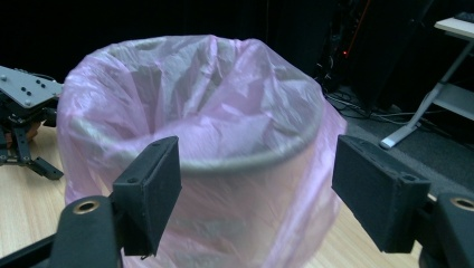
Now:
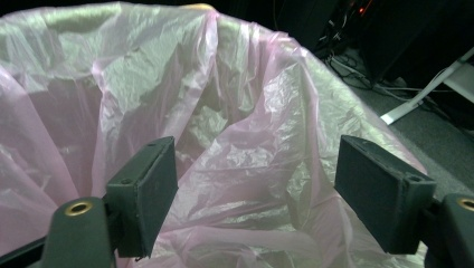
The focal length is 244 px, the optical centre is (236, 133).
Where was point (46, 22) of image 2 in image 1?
[134, 45]
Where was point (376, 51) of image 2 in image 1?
[364, 84]
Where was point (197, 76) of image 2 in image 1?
[207, 67]
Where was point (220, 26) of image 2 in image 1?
[218, 41]
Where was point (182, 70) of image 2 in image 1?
[200, 63]
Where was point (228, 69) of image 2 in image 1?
[225, 62]
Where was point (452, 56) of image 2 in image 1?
[434, 80]
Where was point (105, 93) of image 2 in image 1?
[163, 71]
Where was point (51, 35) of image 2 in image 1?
[136, 50]
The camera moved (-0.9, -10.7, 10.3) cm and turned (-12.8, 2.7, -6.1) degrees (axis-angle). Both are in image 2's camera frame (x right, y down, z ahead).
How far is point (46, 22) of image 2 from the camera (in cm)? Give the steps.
Match in image 1: (134, 45)
Lens distortion: small
Corrected for the turn = (134, 45) rotated by (12.8, -2.7, 6.1) degrees = (121, -39)
Shift in x = 121 - 46 = 75 px
Pixels from centre = 121 - 236 = -115 px
Depth = (focal length * move right - pixels from centre * move ahead) / shift = (244 * (-0.9) - (-115) * 10.3) / 75 = (-219.6 - (-1184.5)) / 75 = 964.9 / 75 = 12.9 cm
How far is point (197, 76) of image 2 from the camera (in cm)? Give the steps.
Match in image 1: (207, 67)
Lens distortion: small
Corrected for the turn = (207, 67) rotated by (12.8, -2.7, 6.1) degrees = (203, -1)
Shift in y = -1 - 76 = -77 px
Pixels from centre = -1 - 133 = -134 px
Depth = (focal length * move down - pixels from centre * move ahead) / shift = (244 * (-10.7) - (-134) * 10.3) / (-77) = (-2610.8 - (-1380.2)) / (-77) = -1230.6 / (-77) = 16.0 cm
